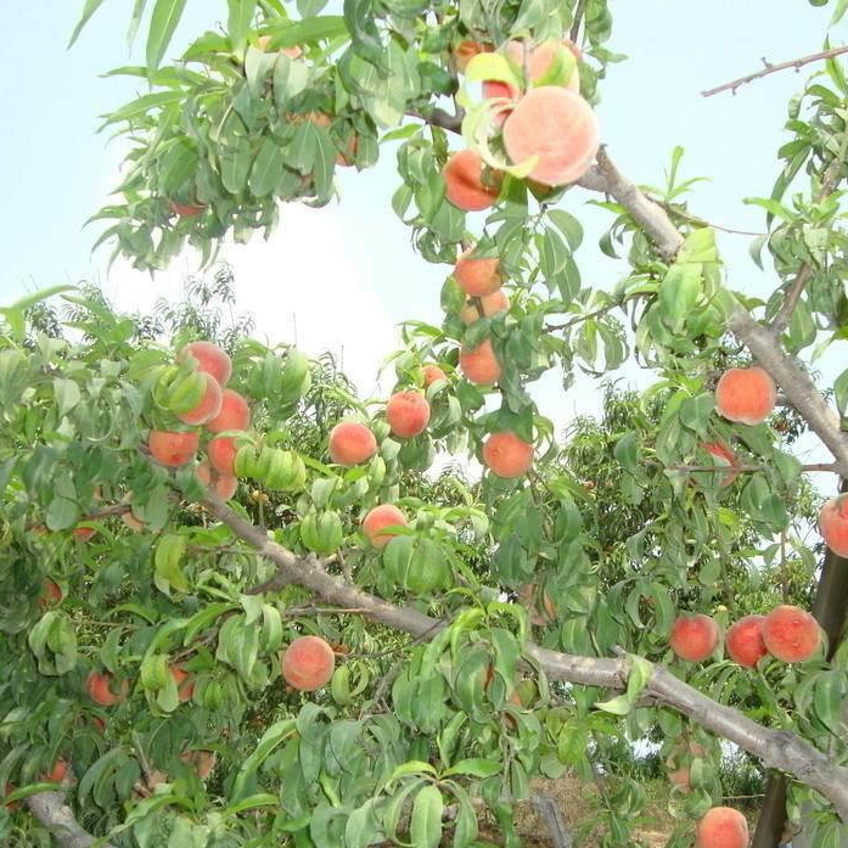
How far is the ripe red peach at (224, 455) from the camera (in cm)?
154.8
